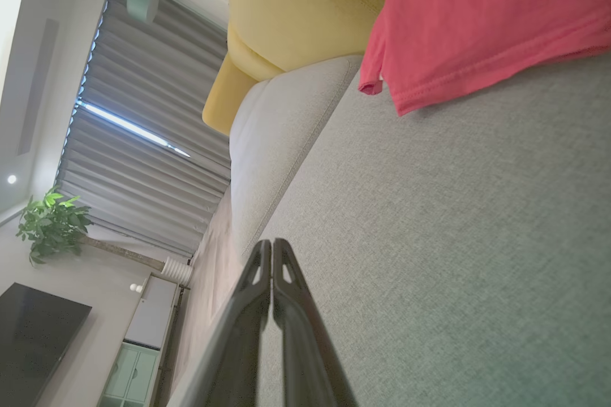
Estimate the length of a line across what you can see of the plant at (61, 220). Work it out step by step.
True span ≈ 79.3 cm
Edges: (24, 240), (88, 207)
Span in the image = sqrt((88 - 24)^2 + (240 - 207)^2) = 72 px
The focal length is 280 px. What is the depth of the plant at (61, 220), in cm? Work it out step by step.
Distance = focal length * true span / span in the image = 280 * 79.3 / 72 = 308.4 cm
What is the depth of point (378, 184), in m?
0.222
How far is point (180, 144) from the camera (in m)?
3.572
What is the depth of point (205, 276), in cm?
269.7
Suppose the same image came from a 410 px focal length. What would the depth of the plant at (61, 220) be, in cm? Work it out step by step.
Distance = focal length * true span / span in the image = 410 * 79.3 / 72 = 451.6 cm
